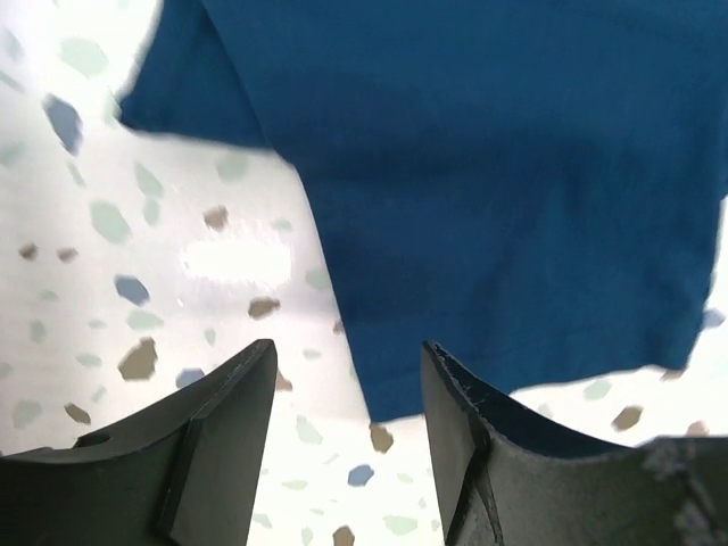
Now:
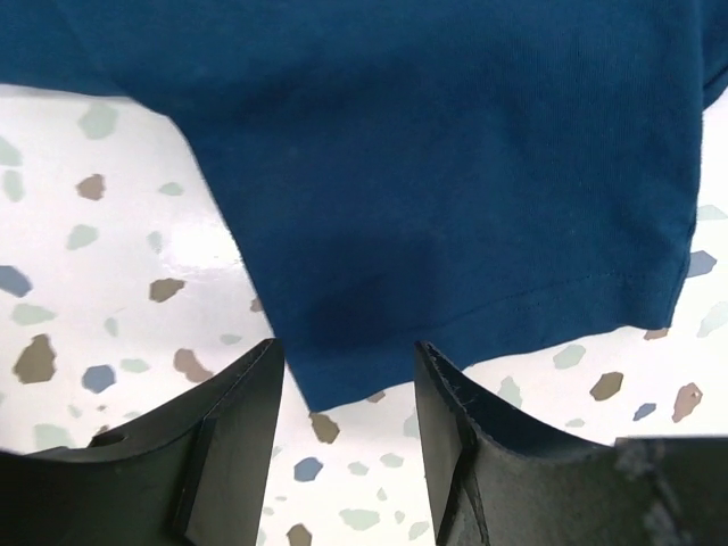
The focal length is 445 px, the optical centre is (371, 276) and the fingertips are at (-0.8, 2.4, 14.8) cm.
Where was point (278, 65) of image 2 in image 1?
[395, 141]
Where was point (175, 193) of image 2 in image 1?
[286, 230]
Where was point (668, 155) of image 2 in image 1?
[694, 232]
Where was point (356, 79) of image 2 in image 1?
[453, 155]
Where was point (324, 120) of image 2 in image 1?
[421, 183]
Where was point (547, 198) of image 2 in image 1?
[592, 257]
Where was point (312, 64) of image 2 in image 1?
[424, 140]
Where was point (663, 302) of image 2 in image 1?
[682, 347]
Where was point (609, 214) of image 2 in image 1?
[642, 273]
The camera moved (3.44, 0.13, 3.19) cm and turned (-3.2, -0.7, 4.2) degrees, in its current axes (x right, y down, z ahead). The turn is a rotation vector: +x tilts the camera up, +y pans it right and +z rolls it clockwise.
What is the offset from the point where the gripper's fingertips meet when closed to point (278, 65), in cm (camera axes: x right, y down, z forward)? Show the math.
In image 1: (395, 141)
Lens distortion: small
Corrected for the turn = (395, 141) rotated by (3.2, 0.7, -4.2) degrees = (390, 112)
Shift in x = 390 - 278 = 112 px
Pixels from centre = 390 - 371 = 19 px
Depth = (focal length × move right - pixels from centre × move ahead) / shift = (445 × 3.44 - 19 × 3.19) / 112 = (1530.8 - 60.61) / 112 = 1470.19 / 112 = 13.1 cm
Right of the camera = (x - centre x) × depth / focal length = (278 - 371) × 13.1 / 445 = -2.7 cm
Down from the camera = (y - centre y) × depth / focal length = (65 - 276) × 13.1 / 445 = -6.2 cm
From the fingertips = (right, down, depth) - fingertips = (-2.7, -6.2, 13.1) - (-0.8, 2.4, 14.8) = (-1.9, -8.6, -1.7) cm
Is that point where the fingertips would close? no
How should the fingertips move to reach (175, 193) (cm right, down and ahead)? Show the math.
In image 1: (286, 230)
Lens distortion: small
Corrected for the turn = (286, 230) rotated by (3.2, 0.7, -4.2) degrees = (287, 211)
Shift in x = 287 - 175 = 112 px
Pixels from centre = 287 - 371 = -84 px
Depth = (focal length × move right - pixels from centre × move ahead) / shift = (445 × 3.44 - (-84) × 3.19) / 112 = (1530.8 - (-267.96)) / 112 = 1798.76 / 112 = 16.1 cm
Right of the camera = (x - centre x) × depth / focal length = (175 - 371) × 16.1 / 445 = -7.1 cm
Down from the camera = (y - centre y) × depth / focal length = (193 - 276) × 16.1 / 445 = -3.0 cm
From the fingertips = (right, down, depth) - fingertips = (-7.1, -3.0, 16.1) - (-0.8, 2.4, 14.8) = (-6.3, -5.4, 1.3) cm
Is that point where the fingertips would close? no
